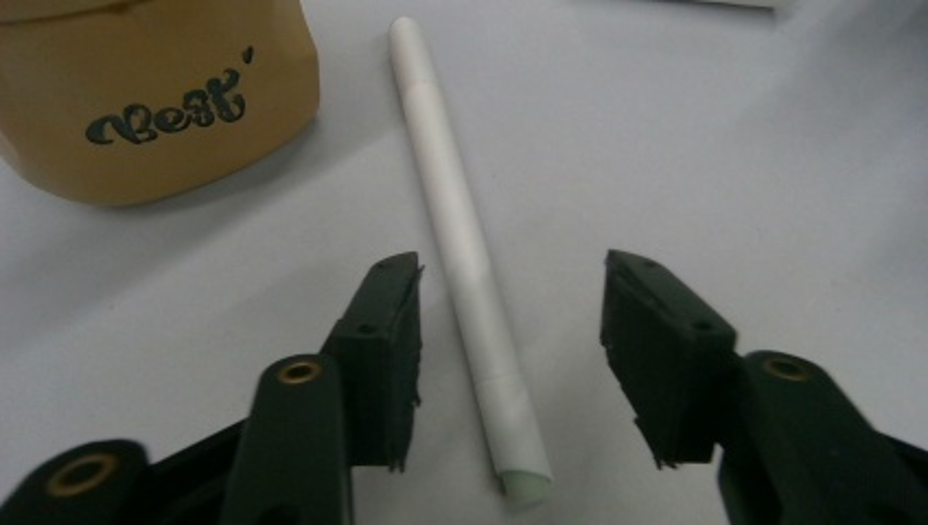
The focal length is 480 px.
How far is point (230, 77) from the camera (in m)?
0.11
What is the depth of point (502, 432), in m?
0.11
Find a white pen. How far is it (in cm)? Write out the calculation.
Pixel: (465, 257)
Opposite edges: (444, 267), (488, 255)
Size in pixels = sqrt((488 - 444)**2 + (267 - 255)**2) = 46 px
Physical size ~ 1.3 cm
Distance = focal length * physical size / size in pixels = 480 * 1.3 / 46 = 13.6 cm
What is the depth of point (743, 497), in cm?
6.5
